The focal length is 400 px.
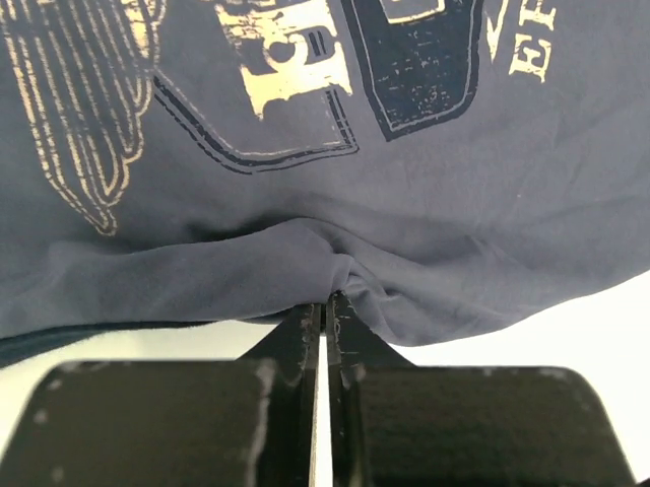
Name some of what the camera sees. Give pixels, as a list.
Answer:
- cloth [305,254]

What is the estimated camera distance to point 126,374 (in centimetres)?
3.4

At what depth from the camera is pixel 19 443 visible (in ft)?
0.100

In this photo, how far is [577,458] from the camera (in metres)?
0.029

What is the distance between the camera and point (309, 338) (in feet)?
0.307

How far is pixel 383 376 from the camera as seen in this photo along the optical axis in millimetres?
33

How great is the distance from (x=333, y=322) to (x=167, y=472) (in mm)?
77

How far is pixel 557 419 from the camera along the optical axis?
31 mm

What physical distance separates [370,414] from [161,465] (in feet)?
0.053

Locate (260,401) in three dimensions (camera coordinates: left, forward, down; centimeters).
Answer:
(0.5, 3.4, 1.4)

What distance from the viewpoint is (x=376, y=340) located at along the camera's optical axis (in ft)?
0.300

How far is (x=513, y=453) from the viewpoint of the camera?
2.9cm

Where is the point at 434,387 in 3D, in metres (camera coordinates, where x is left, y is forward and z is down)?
(-0.009, 0.033, 0.013)

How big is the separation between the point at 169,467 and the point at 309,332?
6.9cm
